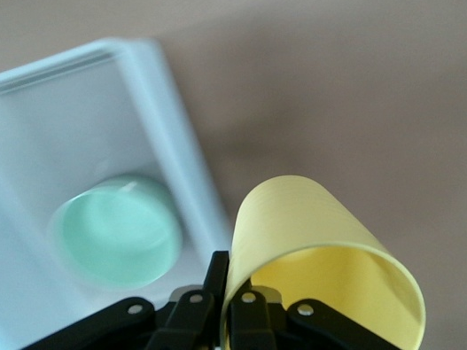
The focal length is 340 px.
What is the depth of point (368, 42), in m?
0.315
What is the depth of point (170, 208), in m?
0.374
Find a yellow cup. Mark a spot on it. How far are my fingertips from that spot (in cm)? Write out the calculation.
Where the fingertips would meet: pixel (231, 271), depth ~ 16.4 cm
Yellow cup: pixel (299, 245), depth ~ 12.0 cm
Forward = object depth - fingertip depth = 12.0 - 16.4 = -4.4 cm
Right of the fingertips ~ 2.7 cm
Down from the fingertips ~ -2.5 cm
Distance = sqrt(forward**2 + right**2 + down**2) = sqrt((-4.4)**2 + 2.7**2 + (-2.5)**2) = 5.7 cm
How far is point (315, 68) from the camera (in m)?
0.324
